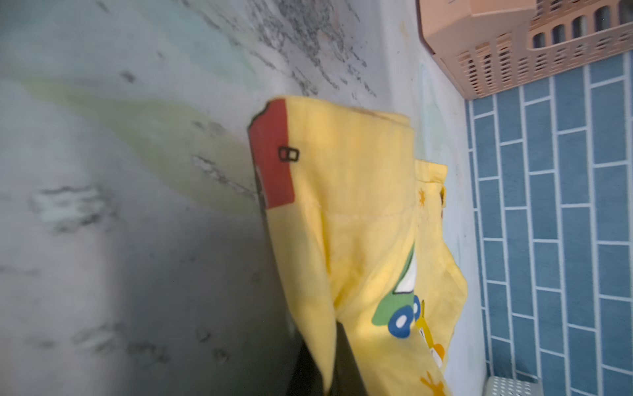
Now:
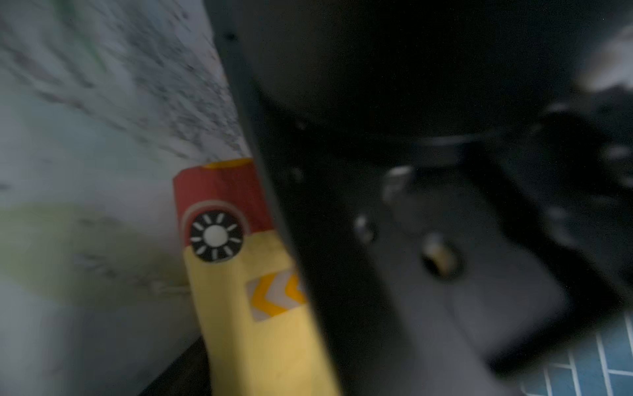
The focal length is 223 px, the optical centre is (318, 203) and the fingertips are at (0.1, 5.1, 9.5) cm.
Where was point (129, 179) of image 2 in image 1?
[229, 87]
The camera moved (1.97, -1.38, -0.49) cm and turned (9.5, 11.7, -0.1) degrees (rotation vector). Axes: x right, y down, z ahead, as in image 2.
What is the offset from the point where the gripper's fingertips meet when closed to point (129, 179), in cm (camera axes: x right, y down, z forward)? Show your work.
Match in image 1: (229, 87)
Lens distortion: small, but non-square pixels can throw off triangulation
Depth by eye ≈ 8.0 cm
Right of the camera = (x - centre x) · depth / focal length = (129 - 318) · 8.0 / 223 = -6.8 cm
Down from the camera = (y - centre y) · depth / focal length = (179 - 203) · 8.0 / 223 = -0.9 cm
From the fingertips = (right, down, depth) - fingertips = (-6.8, -0.9, 8.0) - (0.1, 5.1, 9.5) = (-6.9, -6.0, -1.5) cm
Between the fingers? no
